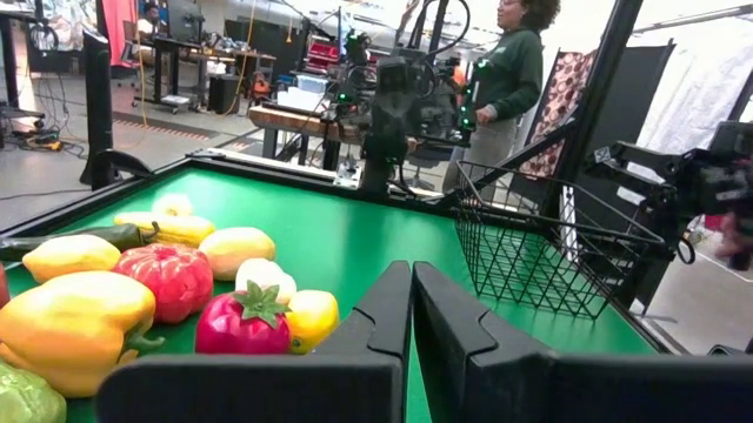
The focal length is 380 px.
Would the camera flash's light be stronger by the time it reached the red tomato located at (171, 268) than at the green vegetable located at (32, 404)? no
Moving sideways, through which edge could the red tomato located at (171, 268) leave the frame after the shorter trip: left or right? left
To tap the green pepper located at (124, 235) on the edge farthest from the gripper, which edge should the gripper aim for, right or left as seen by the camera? left
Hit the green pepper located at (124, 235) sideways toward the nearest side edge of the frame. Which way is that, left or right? left
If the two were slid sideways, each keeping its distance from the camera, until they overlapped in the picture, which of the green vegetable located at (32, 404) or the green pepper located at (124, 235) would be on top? the green vegetable
